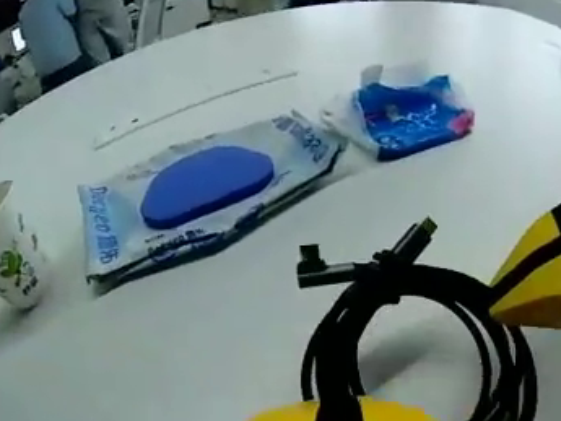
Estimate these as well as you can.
[request] I'd like the distance from the camera to point (259,264). I need it in cm.
[reply] 22 centimeters
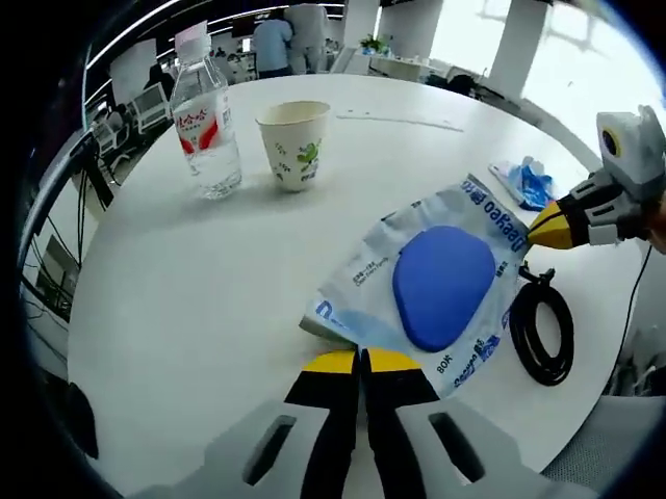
[request] I'd like the distance from the camera to point (331,215). I need it in cm.
[reply] 20 centimeters
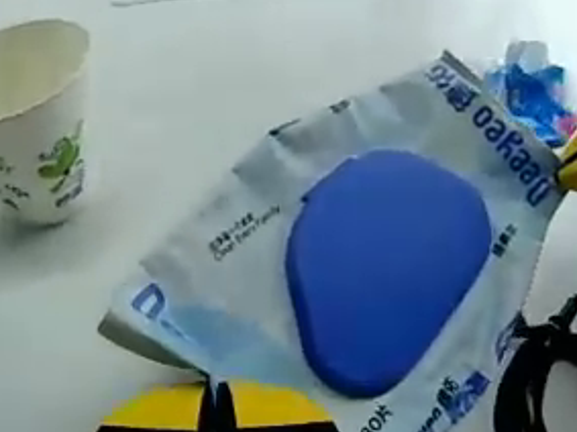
[request] I'd like the distance from the camera to point (15,39). I need it in cm.
[reply] 16 centimeters
